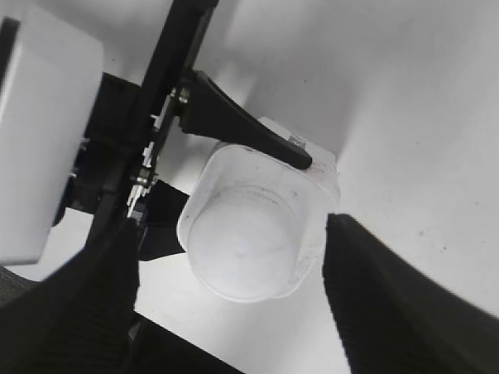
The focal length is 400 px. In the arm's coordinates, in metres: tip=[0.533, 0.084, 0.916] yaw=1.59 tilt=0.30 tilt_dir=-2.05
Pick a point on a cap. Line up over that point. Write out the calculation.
Cap: at (242, 245)
Where the gripper would land: (244, 221)
Error right in the picture ~ 0.000 m
Error up in the picture ~ -0.008 m
Picture right, in the arm's axes = (cos(yaw), sin(yaw)) = (cos(1.59), sin(1.59)) = (-0.019, 1.000)
Picture up, in the arm's axes = (-sin(yaw), cos(yaw)) = (-1.000, -0.019)
Move = error right * picture right + error up * picture up = 0.000 * (-0.019, 1.000) + (-0.008) * (-1.000, -0.019) = (0.008, 0.000) m
Goal = tip + move = (0.533, 0.084) + (0.008, 0.000) = (0.541, 0.084) m
Length of the move = sqrt(0.008**2 + 0.000**2) = 0.008 m
Lined up to begin with (within 0.02 m)? 0.008 < 0.02, so yes
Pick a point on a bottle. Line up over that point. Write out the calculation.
Bottle: at (309, 176)
Where the gripper would land: (244, 221)
Error right in the picture ~ 0.019 m
Error up in the picture ~ 0.007 m
Picture right, in the arm's axes = (cos(yaw), sin(yaw)) = (cos(1.59), sin(1.59)) = (-0.019, 1.000)
Picture up, in the arm's axes = (-sin(yaw), cos(yaw)) = (-1.000, -0.019)
Move = error right * picture right + error up * picture up = 0.019 * (-0.019, 1.000) + 0.007 * (-1.000, -0.019) = (-0.007, 0.019) m
Goal = tip + move = (0.533, 0.084) + (-0.007, 0.019) = (0.526, 0.103) m
Length of the move = sqrt((-0.007)**2 + 0.019**2) = 0.02025 m
Lined up to begin with (within 0.02 m)? 0.02025 >= 0.02, so no
